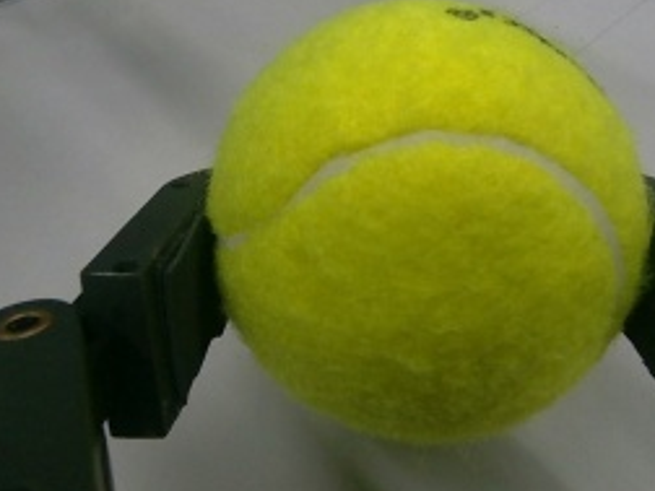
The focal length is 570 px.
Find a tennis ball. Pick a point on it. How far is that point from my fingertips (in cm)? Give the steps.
Where the fingertips would meet: at (412, 225), depth ≈ 11.2 cm
Tennis ball: at (427, 201), depth ≈ 4.9 cm
Ahead = object depth - fingertip depth = 4.9 - 11.2 = -6.3 cm
Right of the fingertips ≈ -0.4 cm
Down from the fingertips ≈ -0.6 cm
Total distance = √(ahead² + right² + down²) = √((-6.3)² + (-0.4)² + (-0.6)²) = 6.3 cm
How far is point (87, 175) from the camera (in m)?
0.17
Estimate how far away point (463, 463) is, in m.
0.12
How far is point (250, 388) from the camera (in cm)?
12.7
